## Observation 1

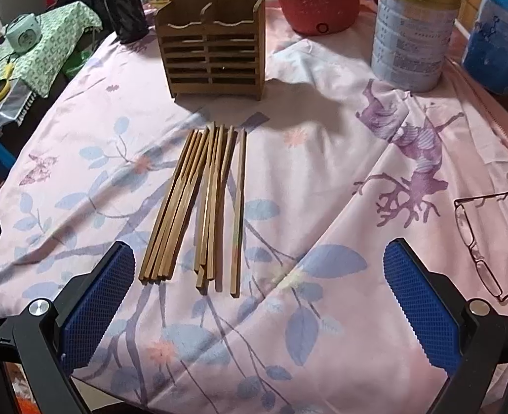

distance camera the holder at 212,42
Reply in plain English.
35.4 centimeters from the camera.
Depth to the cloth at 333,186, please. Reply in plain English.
33.2 centimeters.
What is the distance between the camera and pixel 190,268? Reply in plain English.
It's roughly 29.8 centimeters from the lens.
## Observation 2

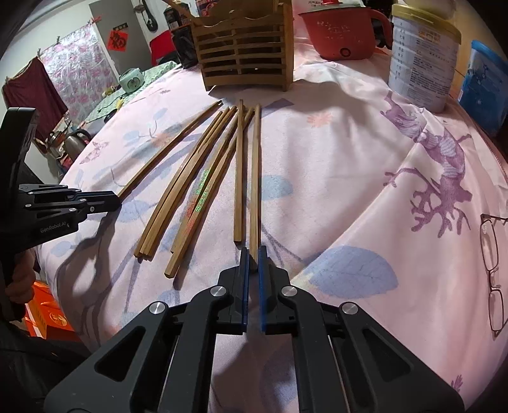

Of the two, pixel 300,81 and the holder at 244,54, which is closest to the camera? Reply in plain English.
Going with the holder at 244,54.
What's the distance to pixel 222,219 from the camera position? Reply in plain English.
Depth: 15.0 centimeters.
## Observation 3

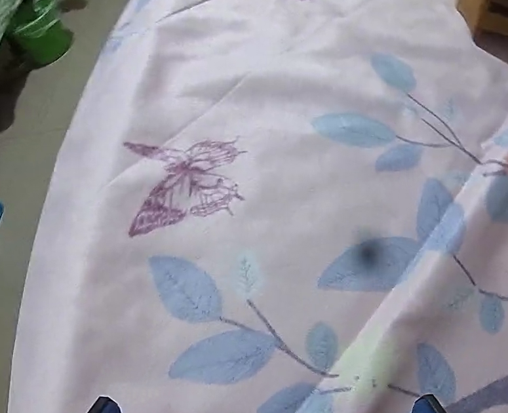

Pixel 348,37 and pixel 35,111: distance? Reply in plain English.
About 148.3 centimeters, straight-line.
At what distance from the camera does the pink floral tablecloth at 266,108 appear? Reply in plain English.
Estimated at 24.1 centimeters.
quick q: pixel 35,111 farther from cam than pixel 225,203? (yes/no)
yes
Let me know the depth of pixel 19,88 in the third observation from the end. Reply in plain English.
116.4 centimeters, roughly.
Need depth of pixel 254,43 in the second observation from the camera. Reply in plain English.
Around 20.4 centimeters.
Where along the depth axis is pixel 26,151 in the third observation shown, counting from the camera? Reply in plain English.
I'd estimate 130.6 centimeters.
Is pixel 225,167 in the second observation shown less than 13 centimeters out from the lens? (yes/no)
no
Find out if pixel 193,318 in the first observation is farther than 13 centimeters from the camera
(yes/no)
yes
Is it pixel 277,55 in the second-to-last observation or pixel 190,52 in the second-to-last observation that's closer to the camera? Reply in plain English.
Pixel 277,55 in the second-to-last observation is nearer the lens.
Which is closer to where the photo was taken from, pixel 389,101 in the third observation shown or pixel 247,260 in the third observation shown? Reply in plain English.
Pixel 247,260 in the third observation shown is closer to the camera.
